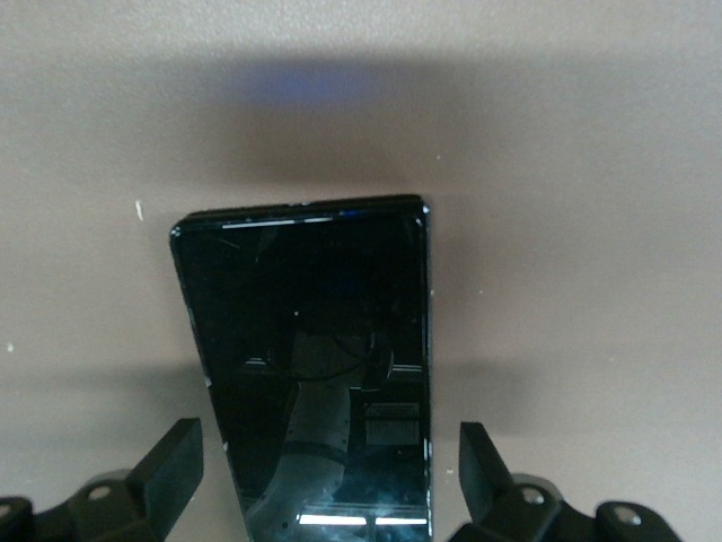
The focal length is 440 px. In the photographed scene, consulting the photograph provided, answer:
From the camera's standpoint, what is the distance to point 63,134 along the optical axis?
11.5 centimetres

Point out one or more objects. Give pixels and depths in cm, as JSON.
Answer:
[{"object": "phone", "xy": [310, 361], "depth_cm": 13.3}]

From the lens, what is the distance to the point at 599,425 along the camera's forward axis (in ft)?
0.537

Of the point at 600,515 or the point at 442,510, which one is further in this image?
the point at 442,510

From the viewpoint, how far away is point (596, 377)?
0.506 ft

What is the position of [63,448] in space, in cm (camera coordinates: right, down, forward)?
(-11.1, 6.5, 16.1)

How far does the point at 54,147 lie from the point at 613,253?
0.164m

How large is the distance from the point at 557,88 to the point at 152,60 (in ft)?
0.343

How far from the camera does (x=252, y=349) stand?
0.132 meters

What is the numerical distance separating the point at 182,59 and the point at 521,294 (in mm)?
118

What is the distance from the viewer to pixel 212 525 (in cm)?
18.0

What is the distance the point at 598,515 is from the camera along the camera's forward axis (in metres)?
0.097

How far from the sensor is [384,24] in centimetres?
10.7

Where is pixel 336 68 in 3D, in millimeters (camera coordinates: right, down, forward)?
(-7, -52, 111)

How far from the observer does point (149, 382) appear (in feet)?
0.490

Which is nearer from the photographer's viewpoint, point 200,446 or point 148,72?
point 148,72

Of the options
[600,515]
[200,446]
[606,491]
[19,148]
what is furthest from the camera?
[606,491]

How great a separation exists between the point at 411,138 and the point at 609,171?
58 millimetres
